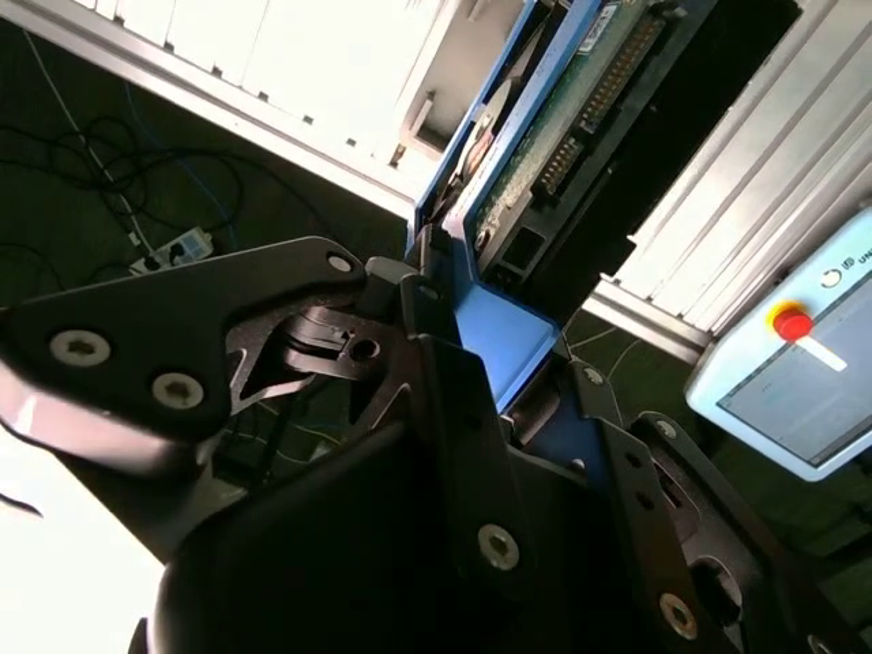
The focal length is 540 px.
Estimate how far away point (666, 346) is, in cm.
55.5
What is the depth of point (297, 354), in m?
0.107
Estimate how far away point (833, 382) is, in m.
0.534
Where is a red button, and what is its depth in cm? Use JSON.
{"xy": [792, 323], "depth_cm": 47.9}
